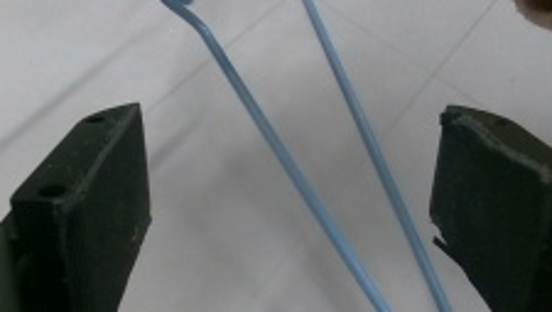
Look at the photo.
What depth does the camera see point (84, 23) at?
Approximately 26.7 centimeters
Tell me the distance between the camera and point (393, 136).
Approximately 26.5 centimeters
Please identify which of point (364, 185) and point (101, 190) is nearest the camera.
Point (101, 190)
the depth at point (79, 62)?
Approximately 25.3 centimeters
Find the depth of point (300, 224).
Approximately 22.8 centimeters
I want to know how far point (94, 192) is from the camera.
Approximately 8.1 centimeters
What is the distance between point (393, 136) and point (94, 192), measured point to point?
Approximately 20.3 centimeters
